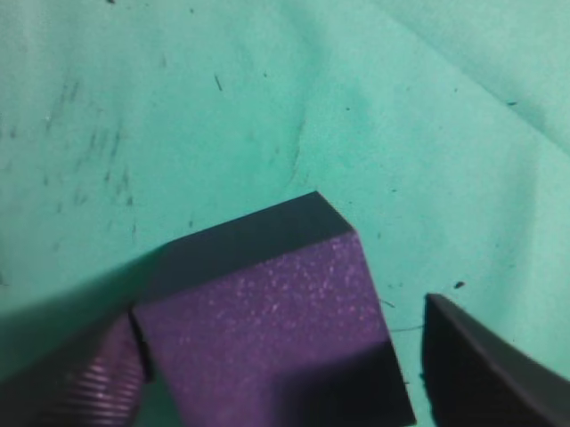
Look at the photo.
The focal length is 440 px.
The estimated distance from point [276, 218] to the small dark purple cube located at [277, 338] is 0.05m.
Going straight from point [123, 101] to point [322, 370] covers 0.11m.
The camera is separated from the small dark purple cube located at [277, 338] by 0.11m.
